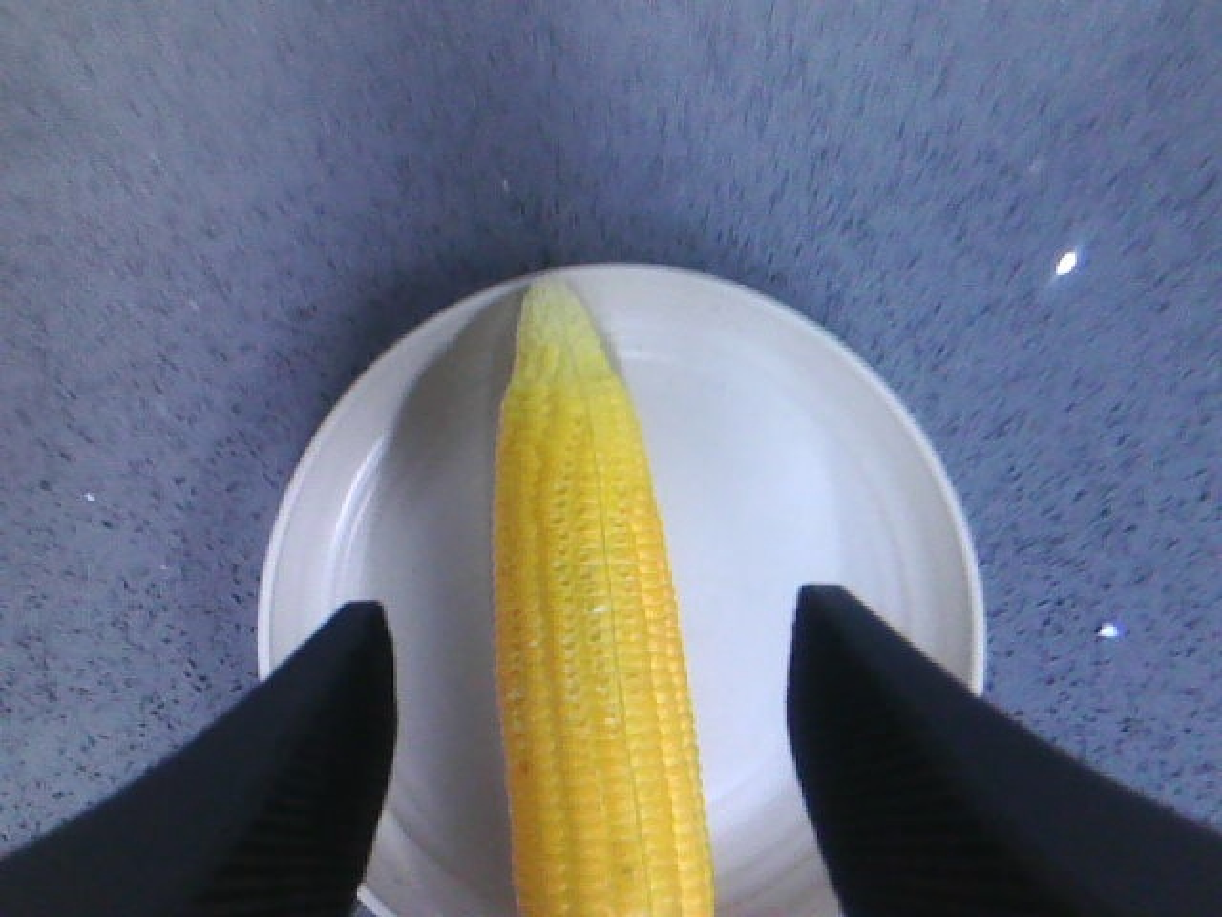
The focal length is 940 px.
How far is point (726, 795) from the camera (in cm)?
26.7
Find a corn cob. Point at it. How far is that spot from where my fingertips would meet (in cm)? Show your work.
Where the fingertips would meet: pixel (590, 656), depth ≈ 12.0 cm
Corn cob: pixel (592, 677), depth ≈ 23.1 cm
Ahead = object depth − fingertip depth = 23.1 − 12.0 = 11.1 cm
Right of the fingertips ≈ 0.1 cm
Down from the fingertips ≈ 3.2 cm
Distance = √(ahead² + right² + down²) = √(11.1² + 0.1² + 3.2²) = 11.6 cm
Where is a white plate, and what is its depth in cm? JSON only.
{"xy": [795, 469], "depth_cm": 28.2}
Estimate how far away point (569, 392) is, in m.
0.25
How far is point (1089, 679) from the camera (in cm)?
27.5
